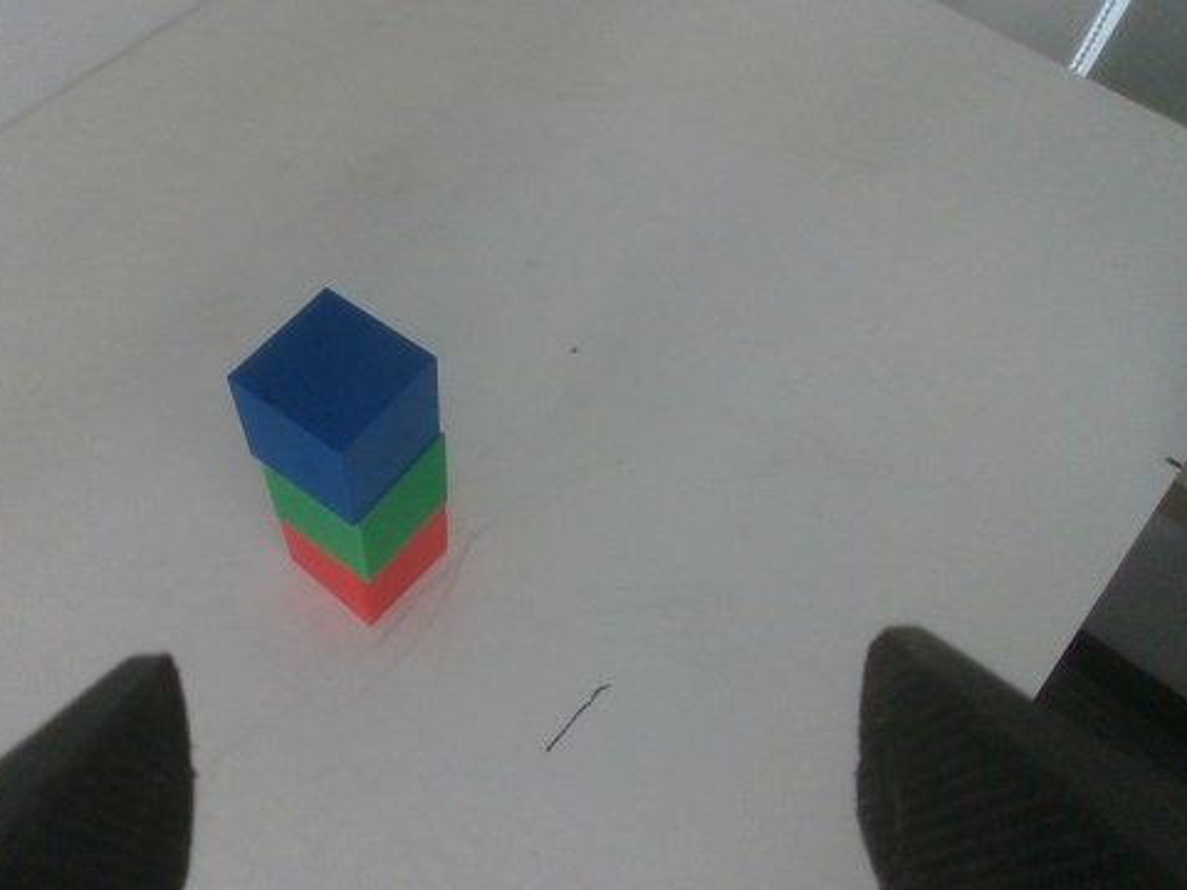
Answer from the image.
For my lab report, what is the width of the blue cube?
A gripper closing on the blue cube needs an opening of about 6.7 cm.

Say the depth of the blue cube.
The blue cube is at a depth of 38.5 cm.

